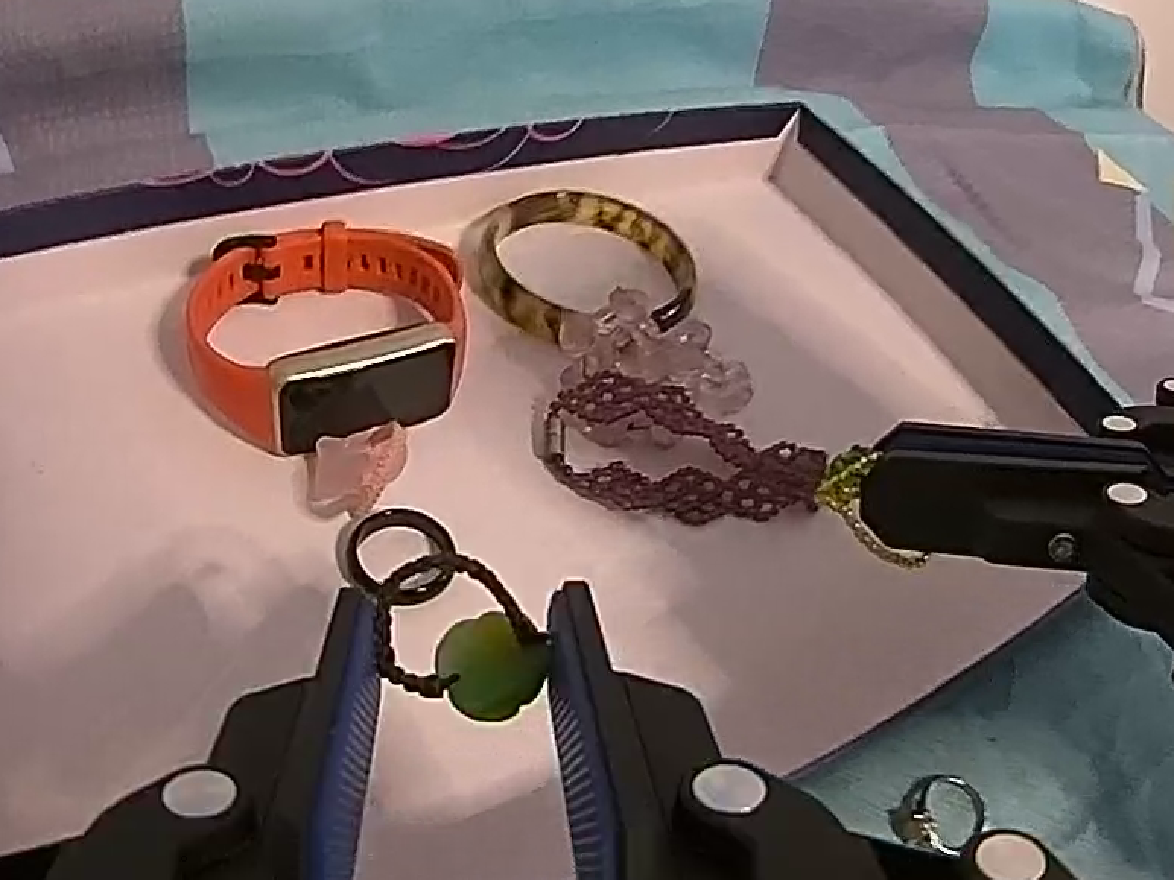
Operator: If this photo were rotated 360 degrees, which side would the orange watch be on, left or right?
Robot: left
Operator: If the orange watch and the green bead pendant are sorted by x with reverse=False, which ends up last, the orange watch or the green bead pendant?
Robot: the green bead pendant
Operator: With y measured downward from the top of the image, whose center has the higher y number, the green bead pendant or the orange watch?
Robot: the green bead pendant
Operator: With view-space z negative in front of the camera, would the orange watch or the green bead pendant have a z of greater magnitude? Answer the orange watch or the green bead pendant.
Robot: the orange watch
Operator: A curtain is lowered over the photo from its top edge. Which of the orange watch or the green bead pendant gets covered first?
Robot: the orange watch
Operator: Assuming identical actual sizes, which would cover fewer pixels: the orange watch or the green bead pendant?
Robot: the orange watch
